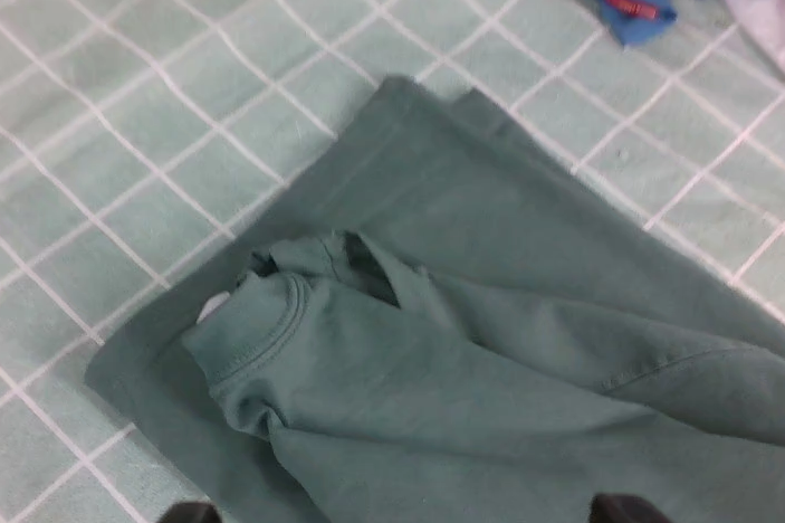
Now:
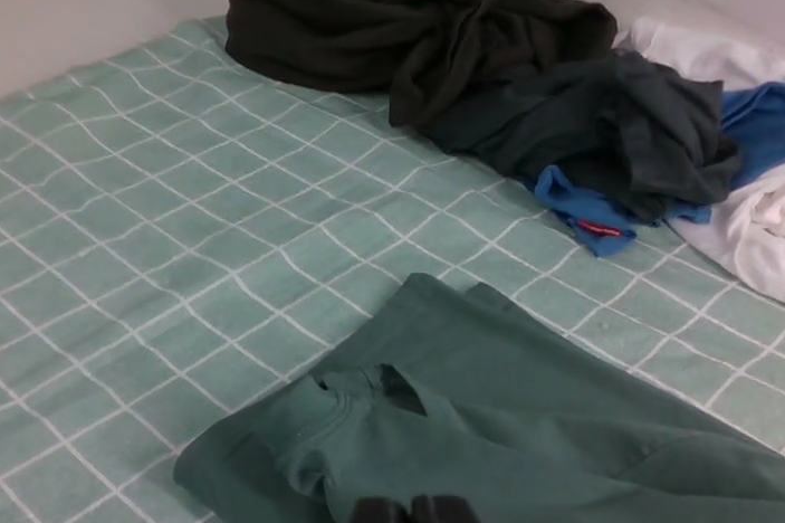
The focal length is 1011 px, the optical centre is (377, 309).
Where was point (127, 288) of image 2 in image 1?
[21, 84]
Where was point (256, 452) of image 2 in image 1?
[186, 360]
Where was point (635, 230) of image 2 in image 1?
[676, 6]
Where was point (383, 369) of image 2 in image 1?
[347, 238]
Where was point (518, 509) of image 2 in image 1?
[503, 439]
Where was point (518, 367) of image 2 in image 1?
[514, 217]
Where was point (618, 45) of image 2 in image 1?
out of view
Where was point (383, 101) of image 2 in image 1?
out of view
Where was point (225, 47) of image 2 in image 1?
out of view
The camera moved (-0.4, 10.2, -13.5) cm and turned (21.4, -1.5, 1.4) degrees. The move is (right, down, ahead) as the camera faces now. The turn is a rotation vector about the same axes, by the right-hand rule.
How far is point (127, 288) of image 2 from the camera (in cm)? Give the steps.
Match in image 1: (21, 84)
Lens distortion: small
With the camera's turn undone = (21, 84) rotated by (-21.4, 1.5, -1.4) degrees = (54, 475)
Disparity in y = 475 − 288 = 187 px
Pixels from centre = 475 − 309 = 166 px
Depth = (focal length × move down − pixels from centre × move ahead) / disparity = (1011 × 10.2 − 166 × (-13.5)) / 187 = (10312.2 − (-2241)) / 187 = 12553.2 / 187 = 67.1 cm
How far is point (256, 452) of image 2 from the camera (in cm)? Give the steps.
Match in image 1: (186, 360)
Lens distortion: small
With the camera's turn undone = (186, 360) rotated by (-21.4, 1.5, -1.4) degrees = (203, 769)
Disparity in y = 769 − 452 = 317 px
Pixels from centre = 769 − 309 = 460 px
Depth = (focal length × move down − pixels from centre × move ahead) / disparity = (1011 × 10.2 − 460 × (-13.5)) / 317 = (10312.2 − (-6210)) / 317 = 16522.2 / 317 = 52.1 cm
